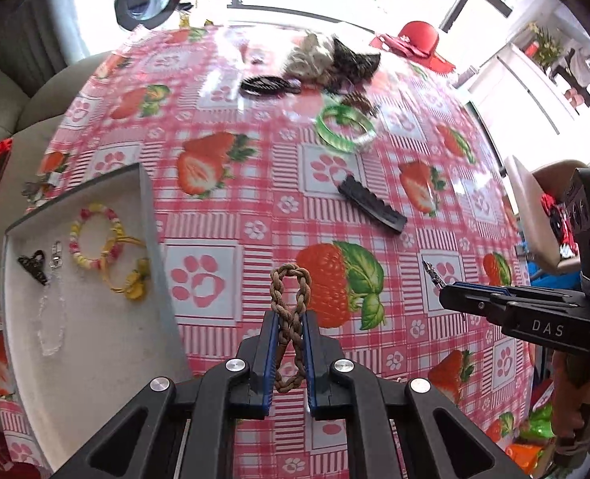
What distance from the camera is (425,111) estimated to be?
0.365m

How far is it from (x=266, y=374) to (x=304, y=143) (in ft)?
0.819

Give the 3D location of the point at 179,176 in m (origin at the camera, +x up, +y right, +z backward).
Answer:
(0.066, -0.117, -0.225)

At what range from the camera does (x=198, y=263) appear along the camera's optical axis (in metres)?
0.199

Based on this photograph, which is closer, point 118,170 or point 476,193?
point 118,170

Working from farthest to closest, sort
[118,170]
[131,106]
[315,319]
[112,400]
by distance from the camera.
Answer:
[131,106] > [118,170] > [112,400] > [315,319]

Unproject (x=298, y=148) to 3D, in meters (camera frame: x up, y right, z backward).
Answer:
(0.103, 0.004, -0.263)

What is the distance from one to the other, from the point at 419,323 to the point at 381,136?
0.241 meters

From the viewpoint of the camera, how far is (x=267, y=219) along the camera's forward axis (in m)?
0.225

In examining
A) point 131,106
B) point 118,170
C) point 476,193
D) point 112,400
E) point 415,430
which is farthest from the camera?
point 476,193

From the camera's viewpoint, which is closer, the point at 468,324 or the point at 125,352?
the point at 125,352

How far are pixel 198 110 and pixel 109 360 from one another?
0.292 meters

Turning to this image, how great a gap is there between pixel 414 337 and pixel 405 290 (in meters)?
0.049

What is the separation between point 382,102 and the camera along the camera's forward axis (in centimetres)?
33.9

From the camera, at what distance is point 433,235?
25.7 cm

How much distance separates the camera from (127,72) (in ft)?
0.925

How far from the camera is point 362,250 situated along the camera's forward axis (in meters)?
0.232

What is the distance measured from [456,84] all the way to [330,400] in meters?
2.448

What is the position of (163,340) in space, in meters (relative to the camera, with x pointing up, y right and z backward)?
(-0.080, -0.106, -0.166)

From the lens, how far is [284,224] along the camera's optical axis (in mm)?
226

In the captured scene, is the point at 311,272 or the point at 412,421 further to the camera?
the point at 311,272

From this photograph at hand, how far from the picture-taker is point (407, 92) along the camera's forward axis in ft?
1.232

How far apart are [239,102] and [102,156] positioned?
0.186 metres
